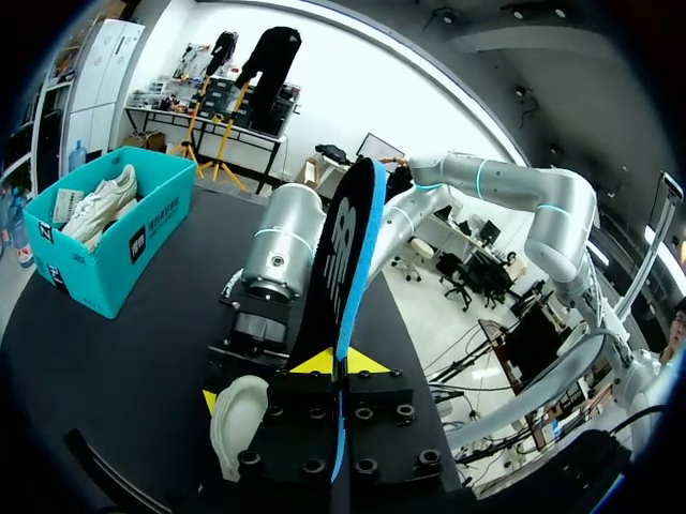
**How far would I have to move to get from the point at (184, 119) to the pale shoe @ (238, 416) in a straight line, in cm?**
Just about 344.9 centimeters.

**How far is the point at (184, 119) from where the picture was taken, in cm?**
205.1 centimeters or so.

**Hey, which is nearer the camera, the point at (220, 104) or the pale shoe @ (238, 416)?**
That would be the pale shoe @ (238, 416).

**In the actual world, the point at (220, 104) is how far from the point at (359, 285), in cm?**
About 280.4 centimeters.

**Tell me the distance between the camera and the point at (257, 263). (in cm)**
Roughly 29.9 centimeters from the viewpoint.

